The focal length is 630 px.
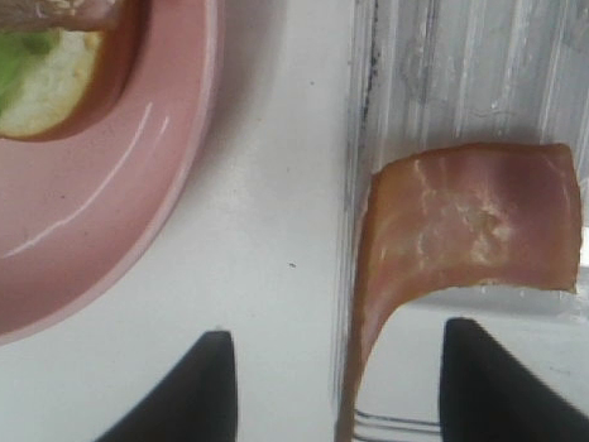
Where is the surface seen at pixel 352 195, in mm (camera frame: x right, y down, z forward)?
(16, -7, 178)

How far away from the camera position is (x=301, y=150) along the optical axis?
0.17 meters

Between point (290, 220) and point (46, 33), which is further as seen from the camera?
point (290, 220)

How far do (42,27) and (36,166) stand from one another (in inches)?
2.12

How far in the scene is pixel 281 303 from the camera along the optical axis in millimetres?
194

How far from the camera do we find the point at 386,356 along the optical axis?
194 mm

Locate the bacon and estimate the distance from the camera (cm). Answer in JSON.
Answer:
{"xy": [467, 224], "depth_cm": 16.7}

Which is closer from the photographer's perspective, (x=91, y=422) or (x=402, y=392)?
(x=402, y=392)

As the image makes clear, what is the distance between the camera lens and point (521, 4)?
0.15 m

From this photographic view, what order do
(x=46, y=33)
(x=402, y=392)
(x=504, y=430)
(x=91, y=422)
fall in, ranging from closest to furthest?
(x=504, y=430) → (x=46, y=33) → (x=402, y=392) → (x=91, y=422)

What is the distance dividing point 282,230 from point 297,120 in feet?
0.11

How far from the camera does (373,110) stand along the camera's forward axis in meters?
0.17

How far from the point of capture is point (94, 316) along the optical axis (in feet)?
0.68

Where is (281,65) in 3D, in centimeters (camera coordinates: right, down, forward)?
(-0.3, -4.1, 16.6)

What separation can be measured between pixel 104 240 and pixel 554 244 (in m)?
0.12

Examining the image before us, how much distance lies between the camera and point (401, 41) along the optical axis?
159 mm

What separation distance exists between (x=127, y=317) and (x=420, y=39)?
0.12 m

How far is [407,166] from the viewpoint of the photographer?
16.0cm
